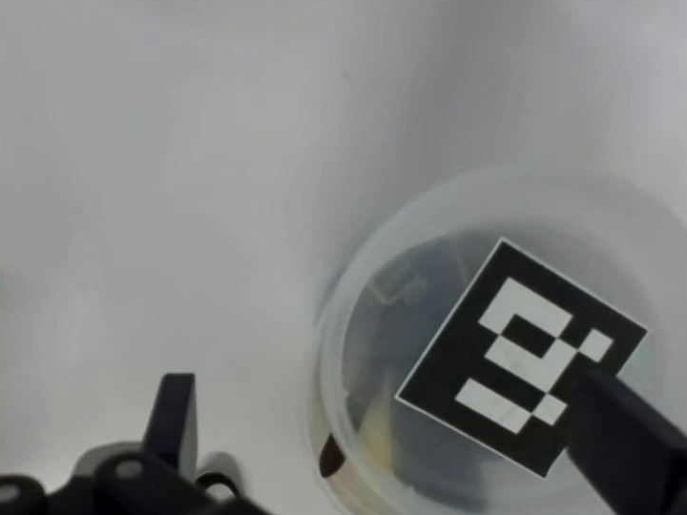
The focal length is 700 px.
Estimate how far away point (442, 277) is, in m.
0.207
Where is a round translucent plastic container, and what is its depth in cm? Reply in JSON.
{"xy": [423, 487], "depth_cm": 23.1}
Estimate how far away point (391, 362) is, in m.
0.219
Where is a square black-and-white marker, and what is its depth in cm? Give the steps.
Location: (529, 328)
Endpoints: (471, 437), (574, 283)
Size in pixels = sqrt((574 - 471)^2 + (437 - 283)^2) = 185 px
Physical size ≈ 5.9 cm
Distance = focal length * physical size / size in pixels = 700 * 5.9 / 185 = 22.3 cm
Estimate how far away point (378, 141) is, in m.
0.278
